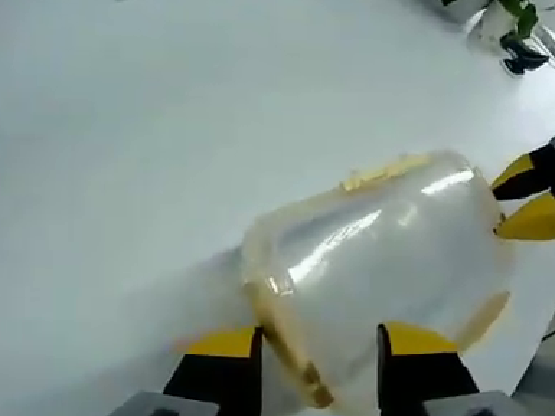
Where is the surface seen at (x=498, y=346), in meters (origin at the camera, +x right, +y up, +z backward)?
(0.211, -0.147, -0.224)

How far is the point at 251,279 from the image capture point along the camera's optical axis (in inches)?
4.93

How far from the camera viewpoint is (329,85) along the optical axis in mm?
283

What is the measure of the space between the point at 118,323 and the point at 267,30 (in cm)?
30.1

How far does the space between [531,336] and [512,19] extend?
610 millimetres

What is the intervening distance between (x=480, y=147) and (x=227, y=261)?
0.343 metres

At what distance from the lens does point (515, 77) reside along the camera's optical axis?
495 mm

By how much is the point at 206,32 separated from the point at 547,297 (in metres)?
0.516

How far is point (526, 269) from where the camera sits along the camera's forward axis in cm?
27.4

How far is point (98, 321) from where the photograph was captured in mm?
156

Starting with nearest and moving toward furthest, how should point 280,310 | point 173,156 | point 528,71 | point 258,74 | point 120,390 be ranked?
point 280,310 → point 120,390 → point 173,156 → point 258,74 → point 528,71

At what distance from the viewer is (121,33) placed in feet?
0.778

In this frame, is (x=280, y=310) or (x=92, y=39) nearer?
(x=280, y=310)

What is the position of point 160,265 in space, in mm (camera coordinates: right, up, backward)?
(-75, -37, -182)

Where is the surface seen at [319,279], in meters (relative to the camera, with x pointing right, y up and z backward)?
(0.017, -0.031, -0.129)

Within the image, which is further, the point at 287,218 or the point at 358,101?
the point at 358,101

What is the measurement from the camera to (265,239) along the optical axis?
13.2 cm

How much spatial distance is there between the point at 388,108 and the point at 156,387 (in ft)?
1.060

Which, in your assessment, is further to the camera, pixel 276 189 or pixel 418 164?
pixel 276 189

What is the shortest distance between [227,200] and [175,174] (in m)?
0.042

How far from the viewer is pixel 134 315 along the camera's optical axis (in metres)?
0.165

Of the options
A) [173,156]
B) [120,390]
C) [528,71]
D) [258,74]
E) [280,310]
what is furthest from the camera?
[528,71]

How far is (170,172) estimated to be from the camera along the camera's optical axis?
0.678ft
